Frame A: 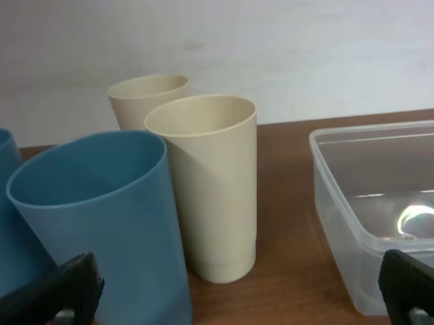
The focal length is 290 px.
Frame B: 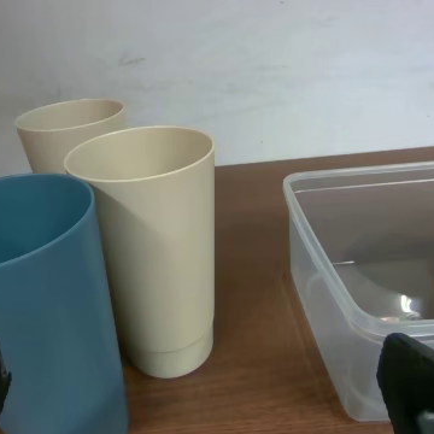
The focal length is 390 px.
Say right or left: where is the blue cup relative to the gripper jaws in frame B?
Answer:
left
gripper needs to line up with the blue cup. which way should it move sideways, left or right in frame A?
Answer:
left
